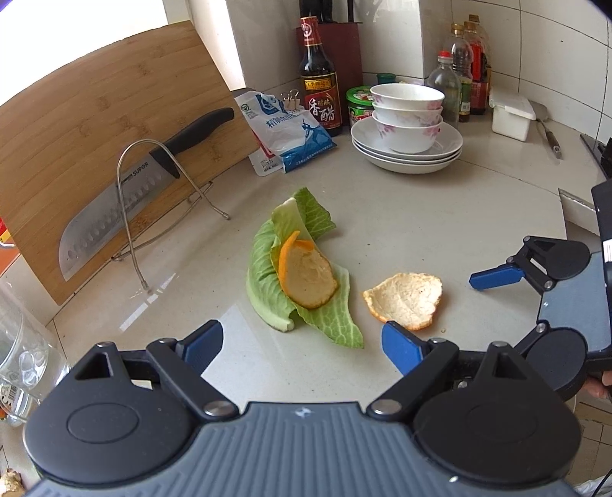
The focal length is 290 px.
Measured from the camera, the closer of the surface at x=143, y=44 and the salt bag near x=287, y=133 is the surface at x=143, y=44.
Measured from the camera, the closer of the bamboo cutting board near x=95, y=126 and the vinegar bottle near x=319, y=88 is the bamboo cutting board.
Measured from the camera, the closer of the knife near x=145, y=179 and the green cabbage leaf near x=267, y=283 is the green cabbage leaf.
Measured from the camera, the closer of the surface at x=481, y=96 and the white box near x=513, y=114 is the white box near x=513, y=114.
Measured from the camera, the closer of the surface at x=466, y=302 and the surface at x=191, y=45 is the surface at x=466, y=302.
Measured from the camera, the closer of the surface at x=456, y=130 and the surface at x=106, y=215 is the surface at x=106, y=215.
